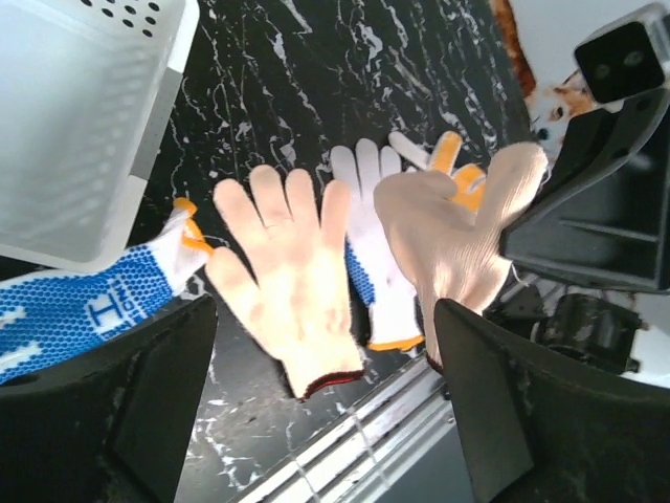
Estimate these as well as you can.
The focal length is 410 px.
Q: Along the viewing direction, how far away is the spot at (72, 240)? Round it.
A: 30 cm
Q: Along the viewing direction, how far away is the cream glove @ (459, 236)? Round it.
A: 19 cm
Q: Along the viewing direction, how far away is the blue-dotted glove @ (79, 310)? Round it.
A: 27 cm
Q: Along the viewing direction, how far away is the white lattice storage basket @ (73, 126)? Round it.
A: 31 cm
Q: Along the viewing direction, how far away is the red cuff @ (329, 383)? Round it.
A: 39 cm
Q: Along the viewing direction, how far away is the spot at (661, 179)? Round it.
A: 20 cm
